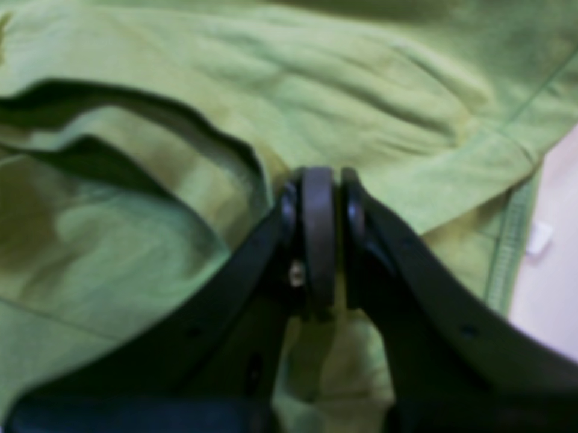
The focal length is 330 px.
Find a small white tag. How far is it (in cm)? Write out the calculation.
Location: (540, 238)
Edges: (535, 258), (544, 221)
Size in pixels = √((544 - 535)² + (258 - 221)²) = 38 px
True size ≈ 1.5 cm
Depth = focal length · true size / size in pixels = 330 · 1.5 / 38 = 13.0 cm
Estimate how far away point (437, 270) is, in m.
0.07
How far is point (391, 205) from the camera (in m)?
0.12
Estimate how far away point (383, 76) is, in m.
0.12
